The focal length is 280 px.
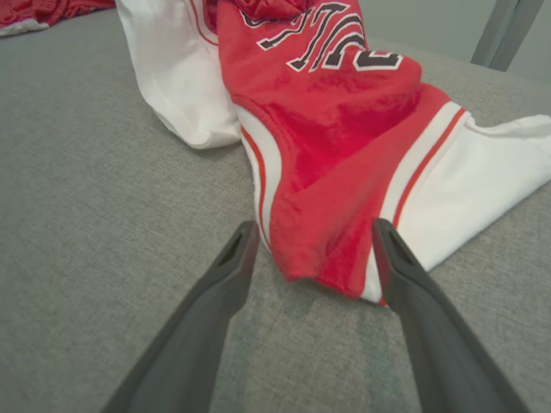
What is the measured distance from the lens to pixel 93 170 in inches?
7.22

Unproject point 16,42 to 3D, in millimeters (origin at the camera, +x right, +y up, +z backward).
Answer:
(-298, 189, -337)

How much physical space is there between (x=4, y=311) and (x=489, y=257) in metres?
0.23

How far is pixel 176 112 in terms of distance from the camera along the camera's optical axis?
7.35 inches

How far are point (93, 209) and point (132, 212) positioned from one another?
0.94 inches

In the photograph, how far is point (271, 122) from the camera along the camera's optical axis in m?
0.15

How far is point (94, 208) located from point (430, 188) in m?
0.18

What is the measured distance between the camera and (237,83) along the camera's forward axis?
171mm

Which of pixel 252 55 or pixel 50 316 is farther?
pixel 252 55

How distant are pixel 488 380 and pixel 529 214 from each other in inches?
5.33

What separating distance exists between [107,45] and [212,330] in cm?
34.4

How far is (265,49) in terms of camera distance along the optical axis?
0.661ft

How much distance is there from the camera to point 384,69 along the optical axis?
0.15 metres

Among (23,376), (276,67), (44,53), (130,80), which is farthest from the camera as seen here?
(44,53)

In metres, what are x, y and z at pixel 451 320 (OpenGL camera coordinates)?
(0.042, -0.027, -0.062)

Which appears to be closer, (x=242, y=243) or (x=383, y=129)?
(x=242, y=243)

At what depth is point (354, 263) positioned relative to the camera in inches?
4.53

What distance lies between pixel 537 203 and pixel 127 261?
0.727ft

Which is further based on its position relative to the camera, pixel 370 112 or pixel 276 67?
pixel 276 67

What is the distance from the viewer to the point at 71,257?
0.490 feet

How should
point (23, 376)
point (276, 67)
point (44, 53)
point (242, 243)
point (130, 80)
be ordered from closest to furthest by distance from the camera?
point (242, 243), point (23, 376), point (276, 67), point (130, 80), point (44, 53)

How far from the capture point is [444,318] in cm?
6.3

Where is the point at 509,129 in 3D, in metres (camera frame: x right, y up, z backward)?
(0.146, 0.048, -0.159)
